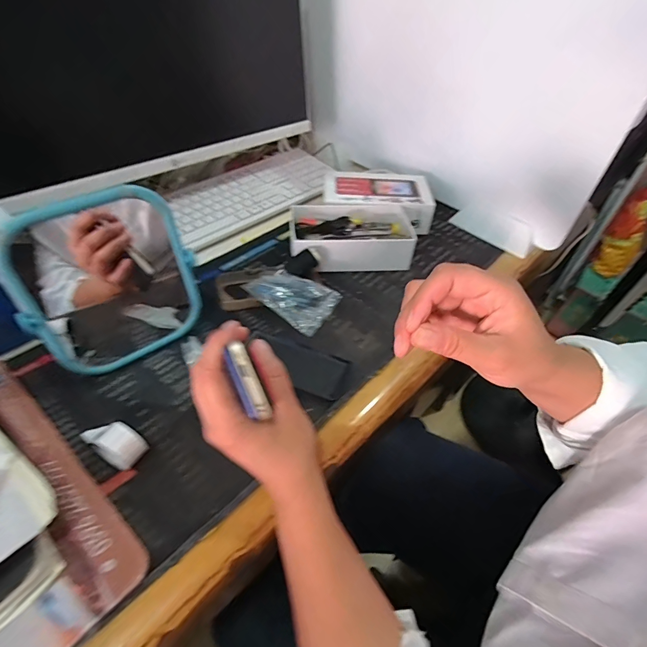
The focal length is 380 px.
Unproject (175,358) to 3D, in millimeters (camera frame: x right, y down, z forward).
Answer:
(-163, 39, 422)

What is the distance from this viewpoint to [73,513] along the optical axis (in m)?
0.306

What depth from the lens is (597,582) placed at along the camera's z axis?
0.763 ft

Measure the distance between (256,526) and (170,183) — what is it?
1.763 feet

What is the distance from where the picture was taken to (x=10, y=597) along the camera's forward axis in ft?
0.847

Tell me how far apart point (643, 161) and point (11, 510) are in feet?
5.285

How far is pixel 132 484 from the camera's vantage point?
329 millimetres

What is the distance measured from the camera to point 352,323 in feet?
1.561

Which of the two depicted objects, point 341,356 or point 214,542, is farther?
point 341,356

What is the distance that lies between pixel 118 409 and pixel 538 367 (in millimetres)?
375

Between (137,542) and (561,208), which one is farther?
(561,208)

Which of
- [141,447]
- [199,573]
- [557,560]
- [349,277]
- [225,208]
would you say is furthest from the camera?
[225,208]

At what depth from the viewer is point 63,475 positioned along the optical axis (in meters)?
0.327

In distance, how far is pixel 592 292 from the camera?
4.412 feet

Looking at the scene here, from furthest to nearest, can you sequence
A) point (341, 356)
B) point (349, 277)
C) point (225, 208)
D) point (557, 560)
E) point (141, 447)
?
1. point (225, 208)
2. point (349, 277)
3. point (341, 356)
4. point (141, 447)
5. point (557, 560)

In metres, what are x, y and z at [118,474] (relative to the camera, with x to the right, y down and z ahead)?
(-0.179, 0.131, 0.333)

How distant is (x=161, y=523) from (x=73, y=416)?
0.478 ft

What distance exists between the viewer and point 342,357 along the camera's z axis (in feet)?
1.408

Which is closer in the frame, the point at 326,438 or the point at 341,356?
the point at 326,438

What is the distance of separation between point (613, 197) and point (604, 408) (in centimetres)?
135.0

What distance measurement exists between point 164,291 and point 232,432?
13.91 inches

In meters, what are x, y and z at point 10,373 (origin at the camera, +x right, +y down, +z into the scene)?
(-0.330, 0.053, 0.403)

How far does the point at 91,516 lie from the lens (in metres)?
0.306
